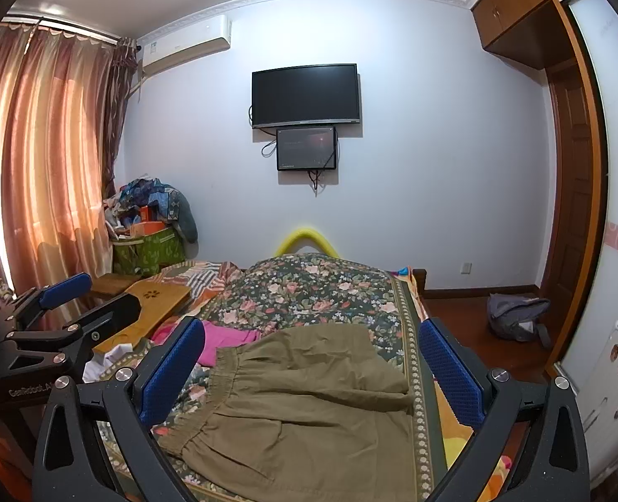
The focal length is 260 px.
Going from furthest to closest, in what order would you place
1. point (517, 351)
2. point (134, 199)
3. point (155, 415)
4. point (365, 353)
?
point (134, 199)
point (517, 351)
point (365, 353)
point (155, 415)

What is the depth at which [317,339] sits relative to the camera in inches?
22.62

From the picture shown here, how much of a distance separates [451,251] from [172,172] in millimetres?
2306

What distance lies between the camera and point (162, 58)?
56.25 inches

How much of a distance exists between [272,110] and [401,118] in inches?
34.61

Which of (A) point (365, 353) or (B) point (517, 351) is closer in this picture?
(A) point (365, 353)

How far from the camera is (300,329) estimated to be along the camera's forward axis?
0.61 meters

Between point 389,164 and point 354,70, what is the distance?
71.0 centimetres

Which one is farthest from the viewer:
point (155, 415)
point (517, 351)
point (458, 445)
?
point (517, 351)

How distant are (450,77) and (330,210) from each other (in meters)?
1.40

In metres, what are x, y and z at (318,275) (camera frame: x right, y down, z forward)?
(0.035, 0.095, 0.974)

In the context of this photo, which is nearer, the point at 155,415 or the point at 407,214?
the point at 155,415

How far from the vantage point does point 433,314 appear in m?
1.64

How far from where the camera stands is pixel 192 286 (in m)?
1.17

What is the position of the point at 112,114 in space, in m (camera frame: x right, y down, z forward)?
(-1.742, -1.205, 1.535)

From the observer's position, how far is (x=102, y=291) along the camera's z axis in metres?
1.06

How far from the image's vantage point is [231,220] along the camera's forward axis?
1.89 meters

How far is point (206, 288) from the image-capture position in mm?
1194

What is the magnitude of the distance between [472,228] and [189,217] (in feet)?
7.12

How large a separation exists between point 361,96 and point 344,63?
29.2 centimetres

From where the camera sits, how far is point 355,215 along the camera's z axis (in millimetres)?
1763

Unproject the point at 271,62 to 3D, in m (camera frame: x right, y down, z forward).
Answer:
(-0.274, -1.377, 1.500)
